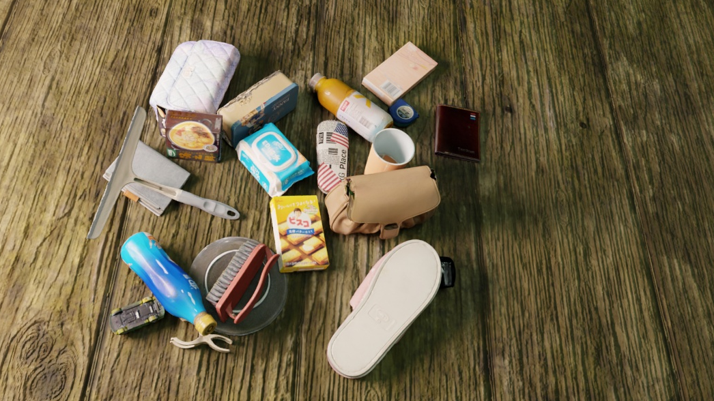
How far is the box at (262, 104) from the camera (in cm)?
124.4
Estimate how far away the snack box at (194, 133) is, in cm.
118.3
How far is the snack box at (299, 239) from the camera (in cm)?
114.1
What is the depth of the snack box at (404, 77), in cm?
136.1
